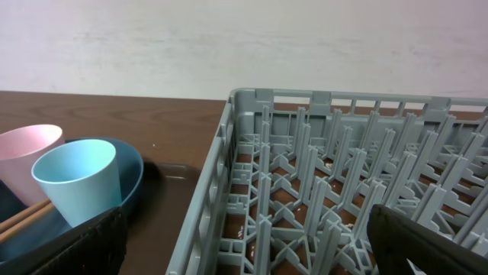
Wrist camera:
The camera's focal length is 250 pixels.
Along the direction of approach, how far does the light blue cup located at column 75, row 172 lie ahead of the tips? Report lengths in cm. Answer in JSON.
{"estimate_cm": 16.8}

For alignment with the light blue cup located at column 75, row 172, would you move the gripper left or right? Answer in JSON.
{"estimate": "left"}

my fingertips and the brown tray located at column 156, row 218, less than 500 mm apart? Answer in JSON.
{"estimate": true}

